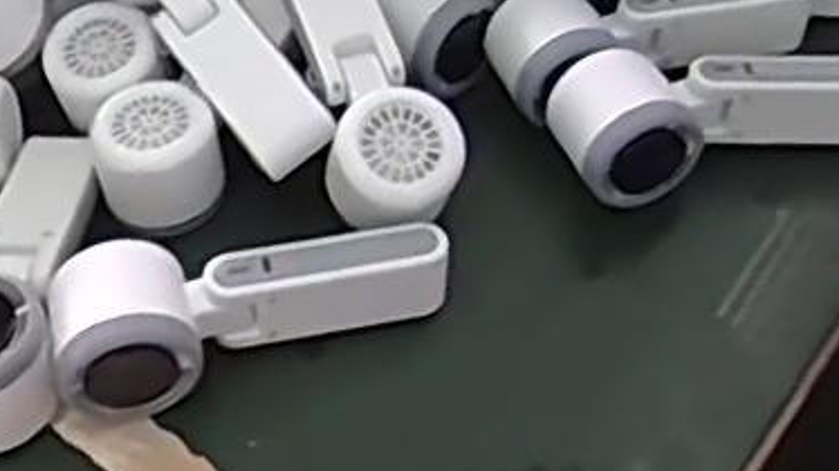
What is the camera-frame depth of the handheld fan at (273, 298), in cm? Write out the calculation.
Edge pixels: (49, 325), (444, 303)
True span across the line of sight: about 16.8 cm
Span in the image = sqrt((444 - 49)^2 + (325 - 303)^2) = 396 px
Focal length: about 1260 px
Depth = focal length * true span / span in the image = 1260 * 16.8 / 396 = 53.5 cm
